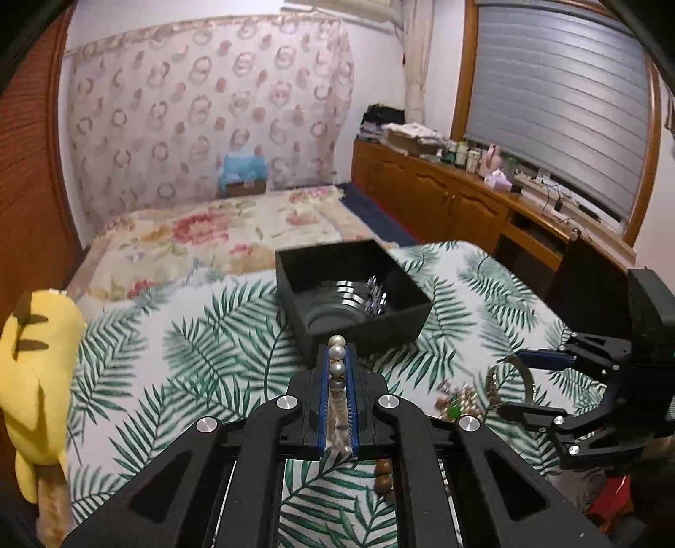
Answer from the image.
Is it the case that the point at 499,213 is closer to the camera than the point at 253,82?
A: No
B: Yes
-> B
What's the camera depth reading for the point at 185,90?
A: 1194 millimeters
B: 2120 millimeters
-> A
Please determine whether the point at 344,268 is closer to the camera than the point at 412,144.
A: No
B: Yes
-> B
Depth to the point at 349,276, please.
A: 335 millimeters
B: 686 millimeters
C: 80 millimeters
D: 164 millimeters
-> A
